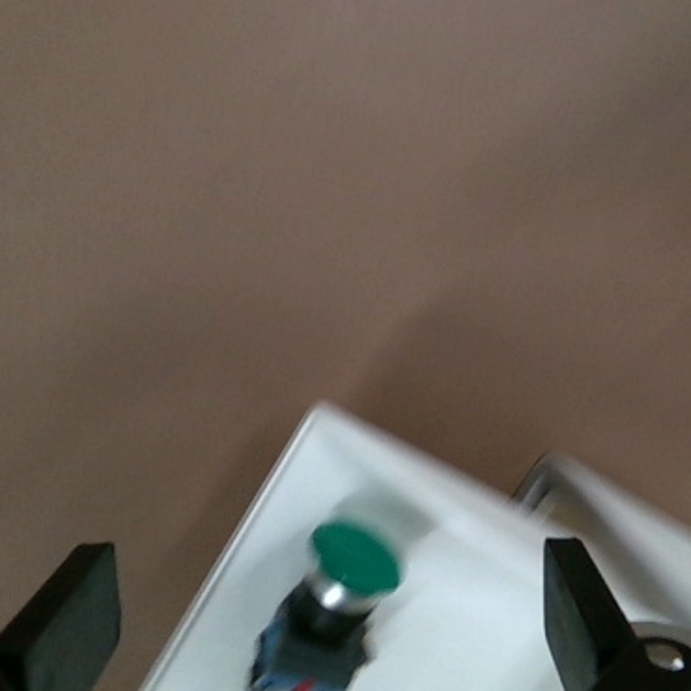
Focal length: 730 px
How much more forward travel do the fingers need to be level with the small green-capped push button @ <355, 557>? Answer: 10.9 cm
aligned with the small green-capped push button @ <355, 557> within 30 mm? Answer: no
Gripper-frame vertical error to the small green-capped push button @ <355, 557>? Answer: down by 5.7 cm
